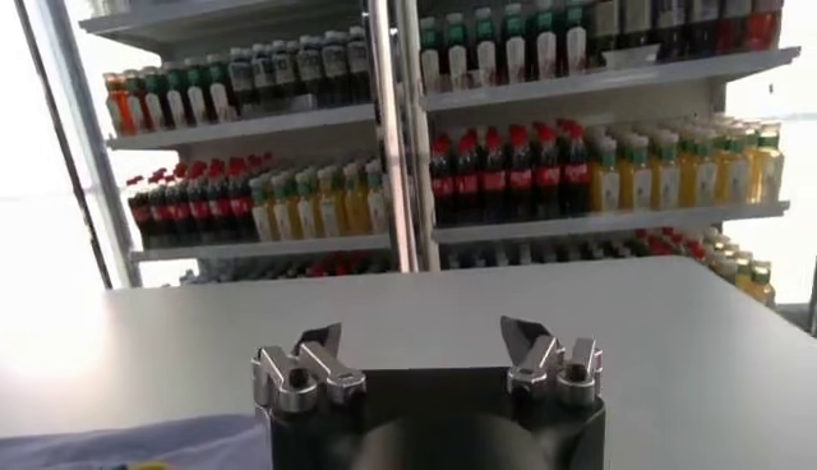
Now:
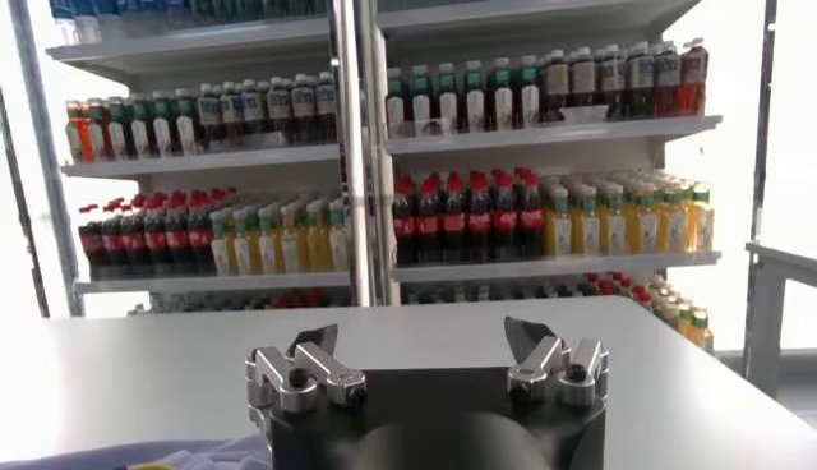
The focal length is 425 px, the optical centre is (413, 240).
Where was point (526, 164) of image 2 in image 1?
[570, 114]
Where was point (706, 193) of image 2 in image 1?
[775, 137]
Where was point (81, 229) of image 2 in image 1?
[130, 200]
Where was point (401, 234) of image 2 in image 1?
[440, 194]
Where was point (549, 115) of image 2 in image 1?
[594, 60]
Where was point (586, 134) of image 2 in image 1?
[637, 79]
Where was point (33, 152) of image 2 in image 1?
[80, 127]
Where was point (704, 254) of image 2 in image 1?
[768, 205]
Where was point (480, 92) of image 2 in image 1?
[521, 39]
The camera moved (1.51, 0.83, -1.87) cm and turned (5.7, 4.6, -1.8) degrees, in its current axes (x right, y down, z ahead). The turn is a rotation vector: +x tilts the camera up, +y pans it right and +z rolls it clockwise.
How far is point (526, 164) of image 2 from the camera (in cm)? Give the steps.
Match in image 1: (570, 114)
Lens distortion: small
Without the rotation = (570, 114) rotated by (-5.7, -4.6, 1.8) degrees = (532, 166)
Shift in x = 532 - 526 = 6 px, too small to triangulate
Depth ~ 147.3 cm
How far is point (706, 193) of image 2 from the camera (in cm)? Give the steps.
Match in image 1: (775, 137)
Lens distortion: small
Without the rotation = (775, 137) rotated by (-5.7, -4.6, 1.8) degrees = (717, 196)
Shift in x = 717 - 706 = 11 px
Pixels from centre = 717 - 413 = 304 px
Depth = (focal length * move right - pixels from centre * move ahead) / shift = (425 * 1.51 - 304 * (-1.87)) / 11 = (641.75 - (-568.48)) / 11 = 1210.23 / 11 = 110.0 cm
